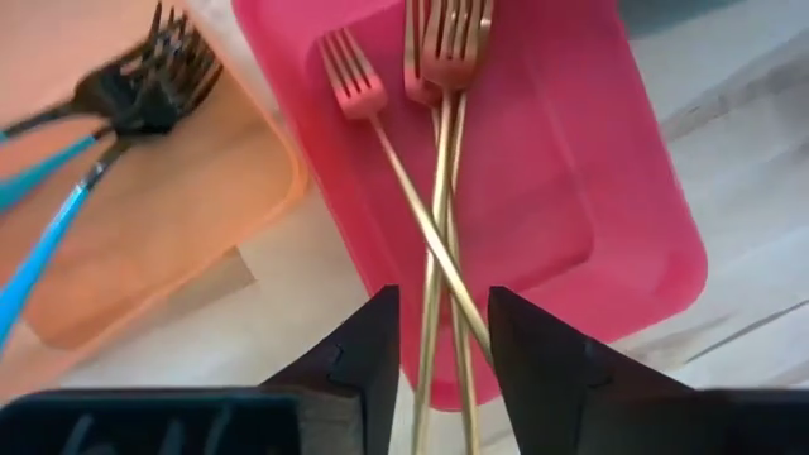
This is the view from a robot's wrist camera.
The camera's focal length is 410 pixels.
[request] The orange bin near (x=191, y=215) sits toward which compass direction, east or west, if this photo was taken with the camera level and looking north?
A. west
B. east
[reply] A
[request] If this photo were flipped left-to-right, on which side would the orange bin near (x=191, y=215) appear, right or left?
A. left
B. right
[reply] B
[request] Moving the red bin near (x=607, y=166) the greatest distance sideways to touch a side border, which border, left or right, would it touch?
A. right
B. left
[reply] B
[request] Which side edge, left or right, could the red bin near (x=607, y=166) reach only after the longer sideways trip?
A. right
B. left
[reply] B
